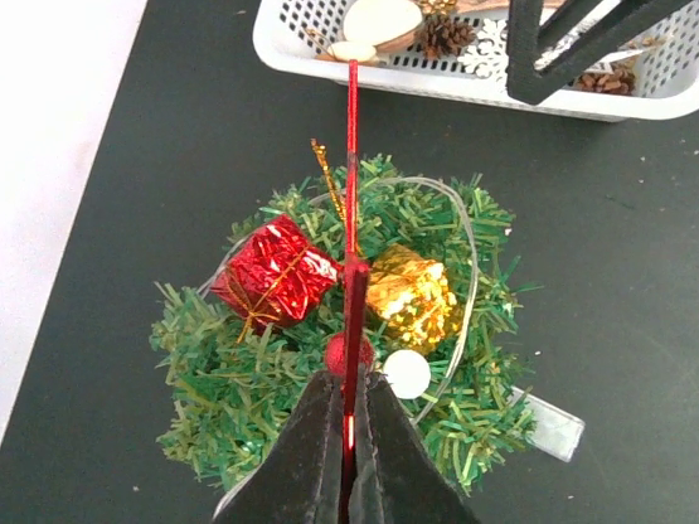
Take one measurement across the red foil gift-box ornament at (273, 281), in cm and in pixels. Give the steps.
Physical size ≈ 3.7 cm
Edge pixels: (241, 315), (310, 243)
Size in pixels = √((310 − 241)² + (315 − 243)²) = 100 px
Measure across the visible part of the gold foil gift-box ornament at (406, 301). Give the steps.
Physical size ≈ 2.9 cm
Edge pixels: (382, 318), (445, 276)
Size in pixels = √((445 − 382)² + (318 − 276)²) = 76 px
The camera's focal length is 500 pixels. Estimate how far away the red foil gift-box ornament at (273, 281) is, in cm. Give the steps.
Distance from the camera = focal length × physical size / size in pixels = 500 × 3.7 / 100 = 18.5 cm
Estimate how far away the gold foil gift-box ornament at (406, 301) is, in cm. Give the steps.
Distance from the camera = focal length × physical size / size in pixels = 500 × 2.9 / 76 = 19.1 cm
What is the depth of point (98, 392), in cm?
51.7
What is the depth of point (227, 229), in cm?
51.0
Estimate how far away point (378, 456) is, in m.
0.061
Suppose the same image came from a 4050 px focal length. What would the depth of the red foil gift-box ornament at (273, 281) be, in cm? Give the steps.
Distance from the camera = focal length × physical size / size in pixels = 4050 × 3.7 / 100 = 149.8 cm
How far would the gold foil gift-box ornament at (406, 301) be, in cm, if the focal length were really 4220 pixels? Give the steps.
Distance from the camera = focal length × physical size / size in pixels = 4220 × 2.9 / 76 = 161.0 cm
